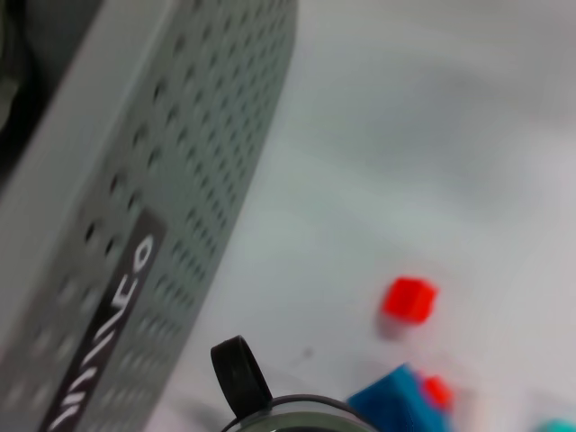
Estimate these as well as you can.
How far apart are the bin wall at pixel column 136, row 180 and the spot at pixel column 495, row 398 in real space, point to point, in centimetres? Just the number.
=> 18.0
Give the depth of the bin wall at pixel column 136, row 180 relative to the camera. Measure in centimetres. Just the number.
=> 11.6
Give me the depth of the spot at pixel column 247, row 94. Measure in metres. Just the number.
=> 0.183
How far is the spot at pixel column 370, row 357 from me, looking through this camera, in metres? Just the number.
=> 0.231
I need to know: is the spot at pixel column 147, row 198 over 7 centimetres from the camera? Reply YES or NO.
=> YES
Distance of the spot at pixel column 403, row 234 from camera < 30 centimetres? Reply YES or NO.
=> YES
